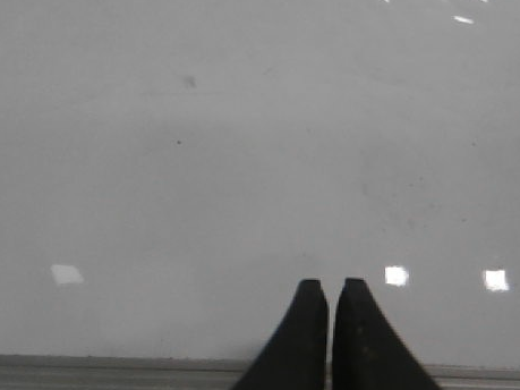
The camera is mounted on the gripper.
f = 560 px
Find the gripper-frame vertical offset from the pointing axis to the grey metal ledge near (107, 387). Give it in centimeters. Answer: 3.2cm down
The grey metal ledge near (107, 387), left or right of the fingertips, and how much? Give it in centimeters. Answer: 5.7cm left
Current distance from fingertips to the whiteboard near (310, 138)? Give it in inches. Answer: 2.2in
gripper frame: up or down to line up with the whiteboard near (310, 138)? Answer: up
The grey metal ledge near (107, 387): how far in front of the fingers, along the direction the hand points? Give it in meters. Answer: 0.017m
